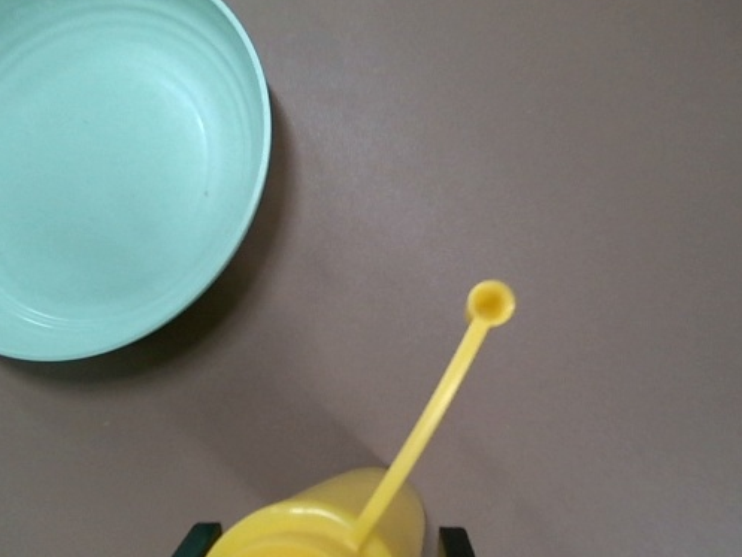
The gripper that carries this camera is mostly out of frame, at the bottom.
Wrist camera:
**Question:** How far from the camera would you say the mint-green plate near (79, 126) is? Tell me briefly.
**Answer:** Around 290mm.

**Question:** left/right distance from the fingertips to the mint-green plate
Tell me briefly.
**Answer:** Looks like 135mm to the left.

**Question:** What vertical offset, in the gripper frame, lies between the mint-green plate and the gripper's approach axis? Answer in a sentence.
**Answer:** Move 154mm up.

